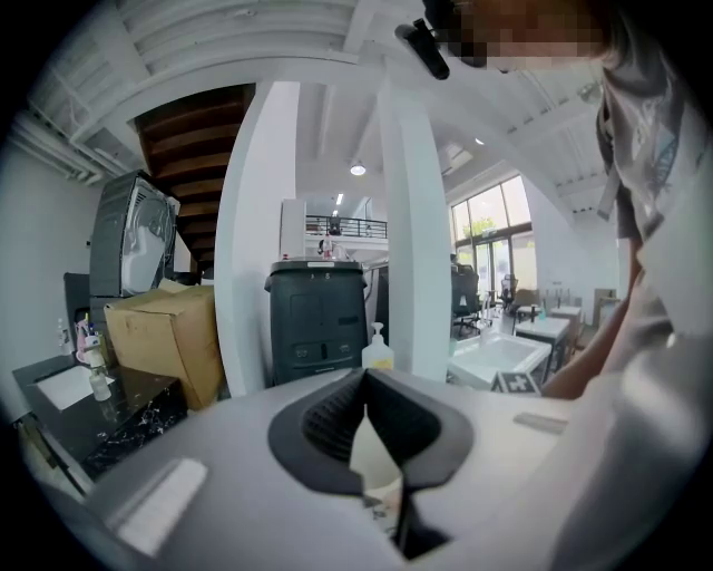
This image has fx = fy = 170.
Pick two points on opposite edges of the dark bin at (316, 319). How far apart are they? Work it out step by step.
Physical span ~ 54.8 cm
Opposite edges: (269, 322), (366, 314)
Apparent span = sqrt((366 - 269)**2 + (322 - 314)**2) = 97 px
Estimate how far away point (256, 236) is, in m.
0.986
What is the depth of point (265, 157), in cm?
95.1
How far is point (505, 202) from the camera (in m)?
4.403
